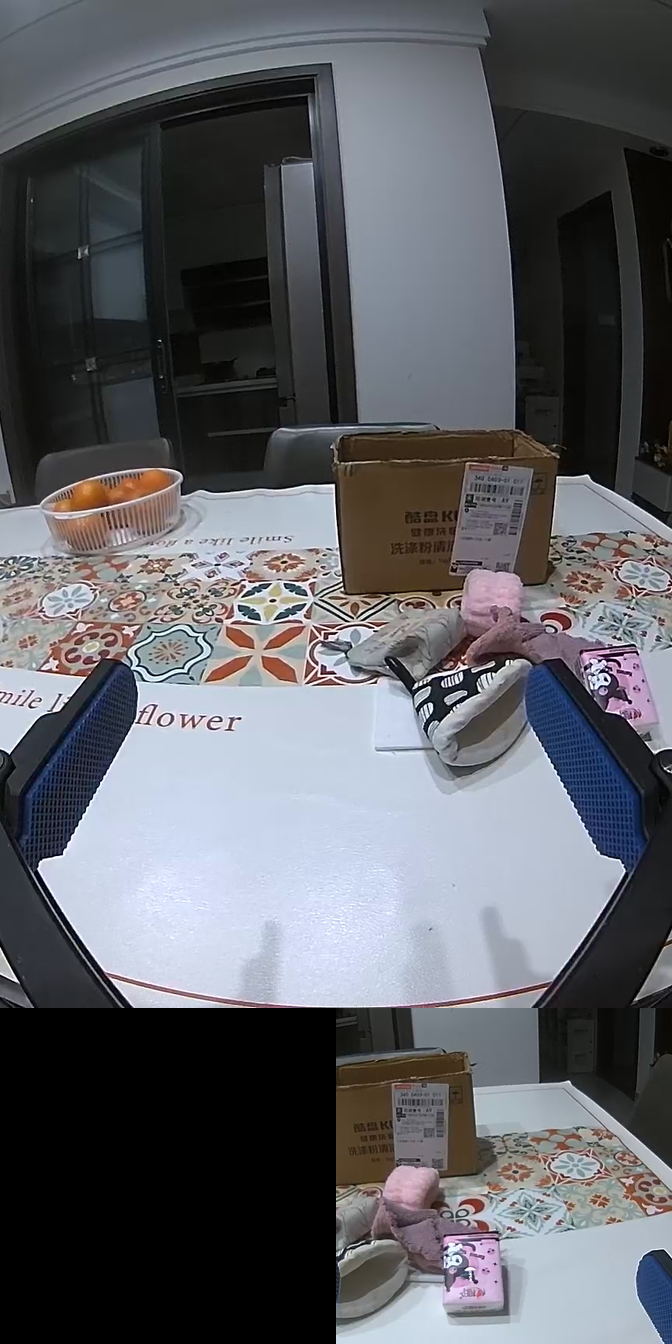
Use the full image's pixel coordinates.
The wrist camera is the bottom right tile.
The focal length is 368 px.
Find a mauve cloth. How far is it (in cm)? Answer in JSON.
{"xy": [411, 1222], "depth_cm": 36.6}
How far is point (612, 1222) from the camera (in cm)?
40.4
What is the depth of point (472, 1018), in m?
1.604
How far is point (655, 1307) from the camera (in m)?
0.092
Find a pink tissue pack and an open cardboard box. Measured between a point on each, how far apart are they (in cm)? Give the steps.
Pink tissue pack: at (473, 1275), depth: about 29.8 cm
Open cardboard box: at (393, 1124), depth: about 47.2 cm
Offset across the image: about 17.9 cm
Depth offset = 47.2 - 29.8 = 17.4 cm
Straight-line distance = sqrt(offset across the image^2 + depth offset^2) = sqrt(17.9^2 + 17.4^2) = 25.0 cm
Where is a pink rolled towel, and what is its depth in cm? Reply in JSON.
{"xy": [414, 1186], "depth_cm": 40.8}
